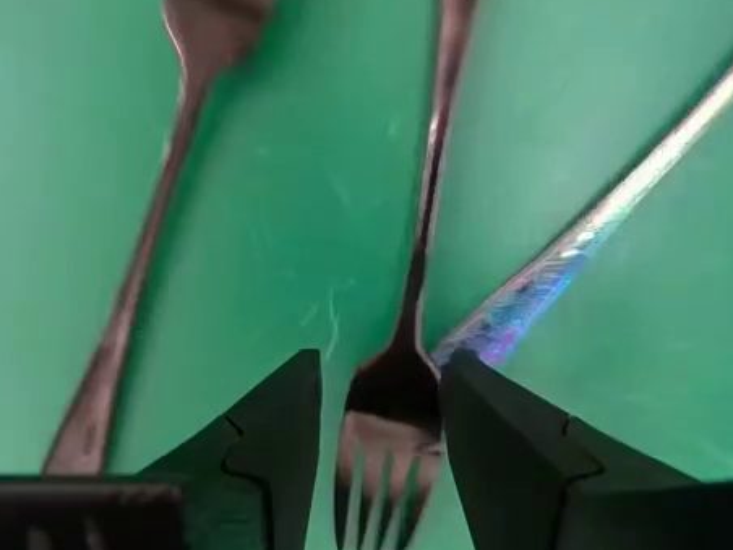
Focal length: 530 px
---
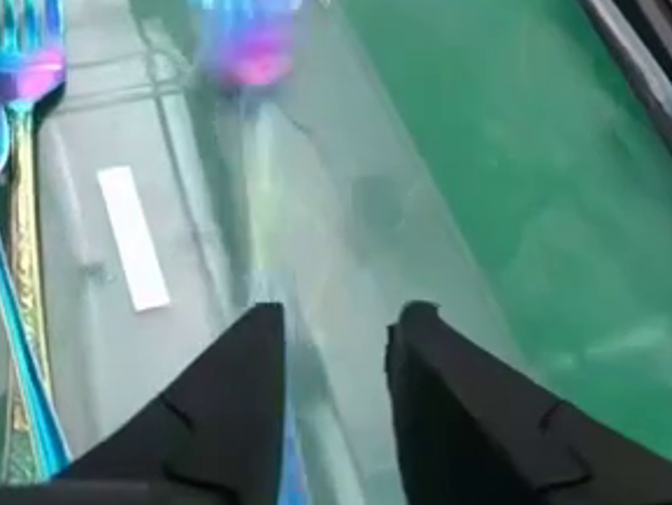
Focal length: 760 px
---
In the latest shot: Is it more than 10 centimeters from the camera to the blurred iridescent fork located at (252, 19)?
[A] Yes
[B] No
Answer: A
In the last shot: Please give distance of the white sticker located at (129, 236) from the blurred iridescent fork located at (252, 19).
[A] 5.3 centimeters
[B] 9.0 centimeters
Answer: B
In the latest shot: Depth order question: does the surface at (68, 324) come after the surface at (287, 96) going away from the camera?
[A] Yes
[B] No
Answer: B
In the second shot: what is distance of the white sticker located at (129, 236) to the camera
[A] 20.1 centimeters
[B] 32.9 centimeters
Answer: A
